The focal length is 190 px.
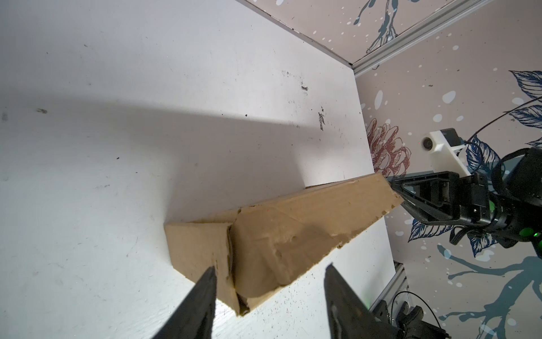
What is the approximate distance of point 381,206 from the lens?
23.0 cm

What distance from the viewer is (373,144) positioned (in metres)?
0.76

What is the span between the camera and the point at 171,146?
0.856ft

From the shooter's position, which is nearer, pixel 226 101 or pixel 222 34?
pixel 226 101

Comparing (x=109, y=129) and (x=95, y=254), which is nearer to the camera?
(x=95, y=254)

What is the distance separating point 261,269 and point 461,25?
0.84 meters

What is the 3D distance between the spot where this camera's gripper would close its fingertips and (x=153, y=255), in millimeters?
197

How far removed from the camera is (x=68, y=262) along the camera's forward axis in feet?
0.60

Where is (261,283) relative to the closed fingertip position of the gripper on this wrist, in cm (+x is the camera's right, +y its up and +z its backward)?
(-0.4, -1.1, -1.3)

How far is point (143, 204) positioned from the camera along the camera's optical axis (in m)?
0.23

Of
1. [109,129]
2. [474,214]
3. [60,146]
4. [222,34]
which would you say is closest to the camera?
[60,146]

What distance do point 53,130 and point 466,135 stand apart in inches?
34.52

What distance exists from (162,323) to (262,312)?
0.489 feet

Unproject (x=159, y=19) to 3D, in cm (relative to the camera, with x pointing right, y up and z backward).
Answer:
(-16.4, 20.1, -28.2)

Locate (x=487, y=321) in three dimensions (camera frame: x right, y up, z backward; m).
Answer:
(0.629, -0.422, -0.552)

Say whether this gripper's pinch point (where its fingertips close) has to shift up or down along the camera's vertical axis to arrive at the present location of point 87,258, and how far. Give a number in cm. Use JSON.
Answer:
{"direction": "down", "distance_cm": 3.7}

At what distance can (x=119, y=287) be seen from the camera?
7.97 inches

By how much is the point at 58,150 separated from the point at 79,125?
3.1cm

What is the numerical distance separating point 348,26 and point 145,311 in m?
0.76

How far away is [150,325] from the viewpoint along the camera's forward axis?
0.21 meters

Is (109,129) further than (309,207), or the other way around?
(109,129)

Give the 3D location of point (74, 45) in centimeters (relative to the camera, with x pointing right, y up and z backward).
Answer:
(-22.0, 12.6, -21.4)

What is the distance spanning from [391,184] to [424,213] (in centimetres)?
6.9

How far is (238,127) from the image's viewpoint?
0.34m

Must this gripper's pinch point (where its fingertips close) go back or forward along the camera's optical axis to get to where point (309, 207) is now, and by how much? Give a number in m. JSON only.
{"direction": "forward", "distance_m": 0.064}

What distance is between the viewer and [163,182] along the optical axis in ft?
0.81

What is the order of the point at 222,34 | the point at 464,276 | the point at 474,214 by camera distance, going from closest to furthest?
the point at 474,214 < the point at 222,34 < the point at 464,276
